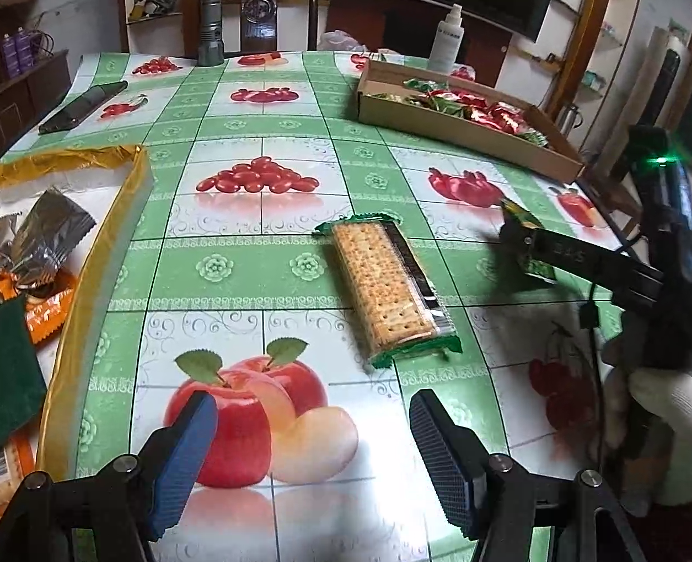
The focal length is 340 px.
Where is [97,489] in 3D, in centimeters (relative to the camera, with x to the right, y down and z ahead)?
(-5.7, 4.8, 5.2)

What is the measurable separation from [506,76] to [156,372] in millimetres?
2341

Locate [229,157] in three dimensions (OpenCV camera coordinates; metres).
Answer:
(-0.101, -0.111, 0.276)

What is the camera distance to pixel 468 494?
66 mm

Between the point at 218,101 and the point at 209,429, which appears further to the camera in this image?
the point at 218,101

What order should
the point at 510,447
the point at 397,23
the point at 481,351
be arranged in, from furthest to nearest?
the point at 397,23 → the point at 481,351 → the point at 510,447

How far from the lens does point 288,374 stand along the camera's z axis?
162mm

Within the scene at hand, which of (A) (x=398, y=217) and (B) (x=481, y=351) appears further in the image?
(A) (x=398, y=217)

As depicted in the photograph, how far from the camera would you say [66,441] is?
10.0 cm

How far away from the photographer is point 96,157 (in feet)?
0.681

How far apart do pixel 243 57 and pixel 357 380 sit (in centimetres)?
61.7

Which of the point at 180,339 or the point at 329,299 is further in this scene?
the point at 329,299

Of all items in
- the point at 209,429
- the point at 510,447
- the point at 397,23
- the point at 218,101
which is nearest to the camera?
the point at 209,429

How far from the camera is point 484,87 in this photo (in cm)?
47.0

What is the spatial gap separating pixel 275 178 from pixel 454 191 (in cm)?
16.2

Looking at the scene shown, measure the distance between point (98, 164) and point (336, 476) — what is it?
0.924 feet

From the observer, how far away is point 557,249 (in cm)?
16.2

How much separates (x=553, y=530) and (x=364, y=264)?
161mm

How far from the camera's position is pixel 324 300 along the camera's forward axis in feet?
0.641

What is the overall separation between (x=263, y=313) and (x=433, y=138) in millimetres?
303

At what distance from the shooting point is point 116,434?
4.82 inches

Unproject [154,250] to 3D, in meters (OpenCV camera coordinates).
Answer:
(-0.125, -0.022, 0.198)

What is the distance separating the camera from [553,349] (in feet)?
0.669
